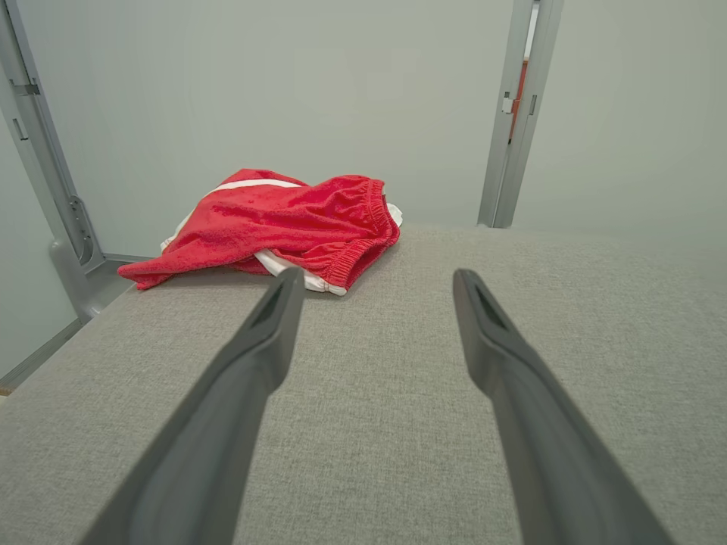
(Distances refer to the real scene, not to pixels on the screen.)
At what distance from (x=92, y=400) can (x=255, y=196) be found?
0.223 meters

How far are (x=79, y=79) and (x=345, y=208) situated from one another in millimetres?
782

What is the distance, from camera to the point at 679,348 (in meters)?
0.275

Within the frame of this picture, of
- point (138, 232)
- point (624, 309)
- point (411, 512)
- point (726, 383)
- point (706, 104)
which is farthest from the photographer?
point (138, 232)

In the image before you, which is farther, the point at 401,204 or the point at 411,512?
the point at 401,204

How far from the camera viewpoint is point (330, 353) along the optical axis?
0.278 metres

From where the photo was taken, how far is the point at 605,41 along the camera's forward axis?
58.7 cm

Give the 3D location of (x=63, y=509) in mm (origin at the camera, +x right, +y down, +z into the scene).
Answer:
(-159, 126, 192)

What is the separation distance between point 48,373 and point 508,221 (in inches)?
30.20

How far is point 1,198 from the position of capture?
0.571 m

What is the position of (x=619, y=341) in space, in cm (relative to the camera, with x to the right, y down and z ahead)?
(20.0, 5.3, 28.3)

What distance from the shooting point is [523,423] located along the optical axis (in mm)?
66

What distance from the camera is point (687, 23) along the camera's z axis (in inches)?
21.76

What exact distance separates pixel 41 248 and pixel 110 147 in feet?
1.013

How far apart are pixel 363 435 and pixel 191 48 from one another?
0.790 m

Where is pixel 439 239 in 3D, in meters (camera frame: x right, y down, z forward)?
(0.092, -0.040, 0.439)

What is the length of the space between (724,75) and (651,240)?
314 mm

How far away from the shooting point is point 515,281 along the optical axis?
353mm

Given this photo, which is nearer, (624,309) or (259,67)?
(624,309)

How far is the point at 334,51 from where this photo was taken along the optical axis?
662mm

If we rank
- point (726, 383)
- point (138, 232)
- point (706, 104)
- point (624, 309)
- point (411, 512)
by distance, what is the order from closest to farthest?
point (411, 512)
point (726, 383)
point (624, 309)
point (706, 104)
point (138, 232)

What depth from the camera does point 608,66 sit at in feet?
1.984

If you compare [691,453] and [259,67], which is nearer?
[691,453]
